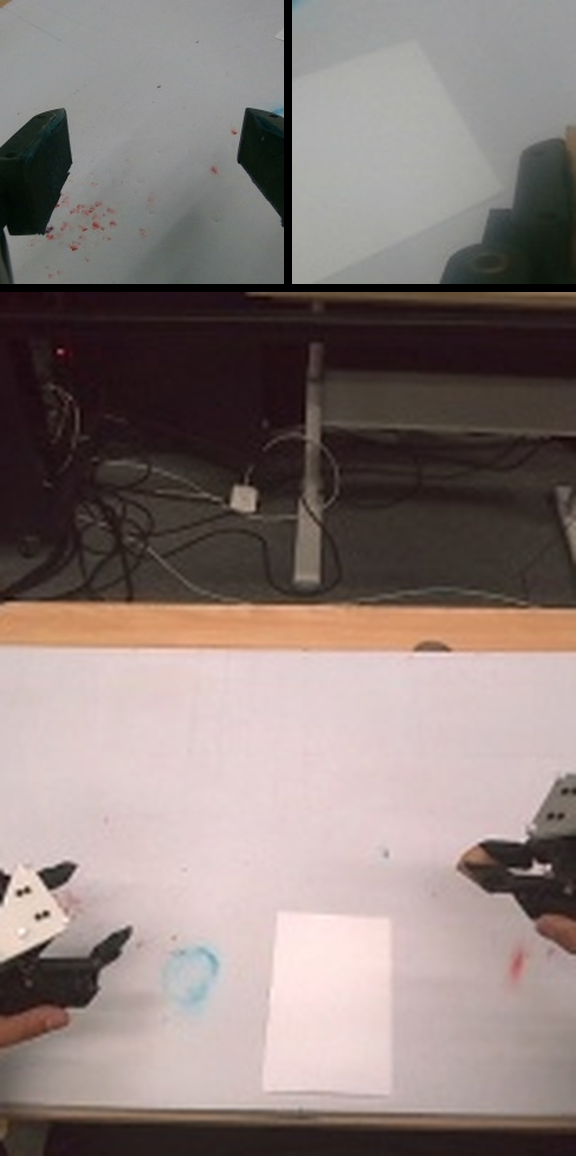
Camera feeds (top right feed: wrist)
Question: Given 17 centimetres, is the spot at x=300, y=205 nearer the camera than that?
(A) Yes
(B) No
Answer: B

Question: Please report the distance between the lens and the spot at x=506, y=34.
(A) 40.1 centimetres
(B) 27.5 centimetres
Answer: B

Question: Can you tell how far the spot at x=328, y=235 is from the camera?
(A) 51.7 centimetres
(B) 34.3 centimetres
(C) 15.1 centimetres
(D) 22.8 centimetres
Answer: D

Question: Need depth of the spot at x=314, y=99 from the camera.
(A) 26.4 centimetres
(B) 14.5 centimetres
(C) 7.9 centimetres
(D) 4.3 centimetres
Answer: A

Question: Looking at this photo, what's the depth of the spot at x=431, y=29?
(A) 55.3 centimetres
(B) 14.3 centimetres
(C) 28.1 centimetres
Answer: C

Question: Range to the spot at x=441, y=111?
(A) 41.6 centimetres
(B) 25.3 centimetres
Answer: B

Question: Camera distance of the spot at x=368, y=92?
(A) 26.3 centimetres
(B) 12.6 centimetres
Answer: A

